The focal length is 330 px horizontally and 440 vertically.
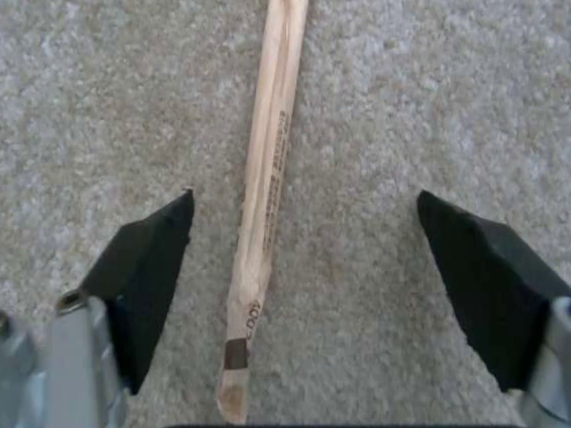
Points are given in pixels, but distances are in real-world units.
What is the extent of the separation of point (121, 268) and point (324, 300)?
0.080 metres

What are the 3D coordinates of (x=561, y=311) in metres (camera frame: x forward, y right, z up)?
(0.077, 0.065, -0.017)

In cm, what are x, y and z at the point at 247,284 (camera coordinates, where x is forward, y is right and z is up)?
(13.1, -1.5, -2.1)

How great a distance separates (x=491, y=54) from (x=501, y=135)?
0.094ft

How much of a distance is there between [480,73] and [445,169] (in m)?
0.037

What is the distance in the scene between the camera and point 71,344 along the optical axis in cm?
7.0

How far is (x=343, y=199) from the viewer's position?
0.467ft

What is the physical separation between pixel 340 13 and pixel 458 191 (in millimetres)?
80

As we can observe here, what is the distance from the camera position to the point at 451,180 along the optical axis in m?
0.141

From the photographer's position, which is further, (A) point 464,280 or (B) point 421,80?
(B) point 421,80

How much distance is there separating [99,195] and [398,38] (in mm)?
148

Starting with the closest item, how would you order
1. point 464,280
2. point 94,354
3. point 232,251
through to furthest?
point 94,354
point 464,280
point 232,251

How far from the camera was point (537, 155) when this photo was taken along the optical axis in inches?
5.50

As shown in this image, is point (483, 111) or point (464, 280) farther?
point (483, 111)

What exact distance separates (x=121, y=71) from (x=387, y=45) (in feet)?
0.415

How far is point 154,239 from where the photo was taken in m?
0.100

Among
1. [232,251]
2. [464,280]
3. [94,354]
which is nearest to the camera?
[94,354]

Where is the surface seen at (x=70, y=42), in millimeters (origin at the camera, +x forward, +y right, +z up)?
(158, -107, 64)

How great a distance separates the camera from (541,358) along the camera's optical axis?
0.080 metres

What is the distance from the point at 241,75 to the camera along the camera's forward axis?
0.152 metres

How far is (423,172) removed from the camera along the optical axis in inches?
5.58

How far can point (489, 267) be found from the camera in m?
0.096

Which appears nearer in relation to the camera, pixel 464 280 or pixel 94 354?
pixel 94 354
